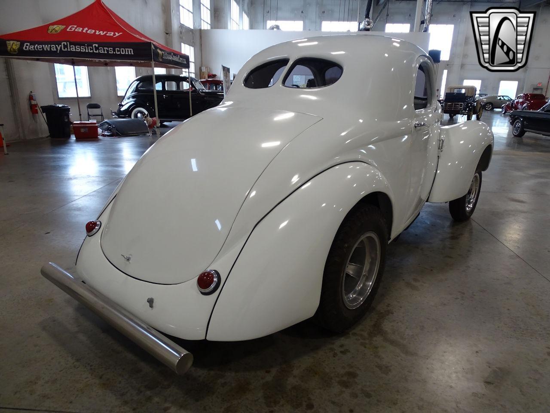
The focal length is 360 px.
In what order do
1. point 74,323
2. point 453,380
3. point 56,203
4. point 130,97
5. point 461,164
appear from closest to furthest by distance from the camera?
1. point 453,380
2. point 74,323
3. point 461,164
4. point 56,203
5. point 130,97

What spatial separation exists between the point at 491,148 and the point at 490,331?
2.36 metres

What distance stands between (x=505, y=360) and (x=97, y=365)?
6.56ft

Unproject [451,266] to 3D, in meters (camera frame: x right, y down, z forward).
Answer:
(1.37, 0.47, 2.77)

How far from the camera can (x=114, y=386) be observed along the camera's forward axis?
159 centimetres

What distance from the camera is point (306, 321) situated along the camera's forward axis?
6.64 feet

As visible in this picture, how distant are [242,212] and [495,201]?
13.8 ft

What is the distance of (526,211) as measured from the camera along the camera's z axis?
13.7 ft

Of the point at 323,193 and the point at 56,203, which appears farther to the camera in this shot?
the point at 56,203

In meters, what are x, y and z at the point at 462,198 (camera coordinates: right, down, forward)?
(1.88, -0.08, 3.57)

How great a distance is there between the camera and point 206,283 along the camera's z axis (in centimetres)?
149

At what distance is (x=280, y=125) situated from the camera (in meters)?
1.96

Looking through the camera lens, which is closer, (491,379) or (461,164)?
(491,379)

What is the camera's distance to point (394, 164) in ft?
7.31

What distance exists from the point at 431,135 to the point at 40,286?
3.05 meters

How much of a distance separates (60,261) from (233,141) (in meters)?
1.84

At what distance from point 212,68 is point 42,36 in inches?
576

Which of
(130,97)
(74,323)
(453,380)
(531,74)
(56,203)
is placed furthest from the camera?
(531,74)

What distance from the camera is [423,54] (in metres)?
2.77

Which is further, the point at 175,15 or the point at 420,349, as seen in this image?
the point at 175,15

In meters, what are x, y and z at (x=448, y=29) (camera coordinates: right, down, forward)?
(13.77, -13.98, 28.23)

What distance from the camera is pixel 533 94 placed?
1833cm

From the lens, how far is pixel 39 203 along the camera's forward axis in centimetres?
417
